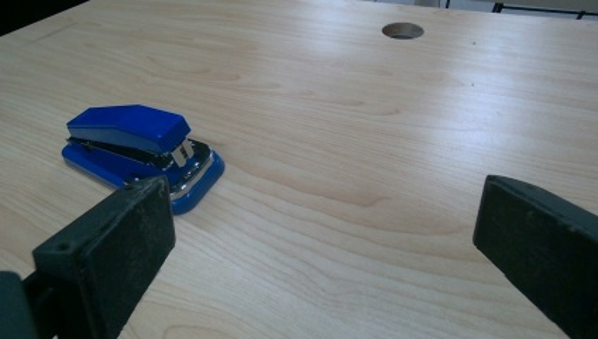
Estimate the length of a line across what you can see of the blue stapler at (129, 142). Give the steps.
Physical span: about 11.5 cm
Opposite edges: (75, 118), (214, 181)
Apparent span = sqrt((214 - 75)^2 + (181 - 118)^2) = 153 px
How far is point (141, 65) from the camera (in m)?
0.360
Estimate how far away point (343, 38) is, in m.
0.370
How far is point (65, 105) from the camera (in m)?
0.314
